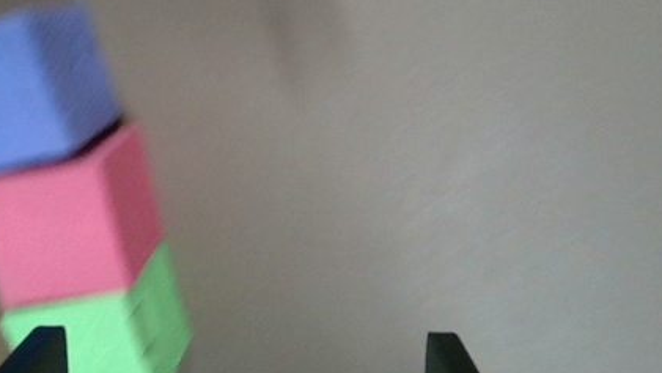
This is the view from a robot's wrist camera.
If the green foam cube near (129, 337) were nudged away from the picture's centre line, which way would it travel, left or right?

Left

Would a small leftward shift of the gripper, as seen by the wrist camera, take it away from or toward the green foam cube near (129, 337)?

Toward

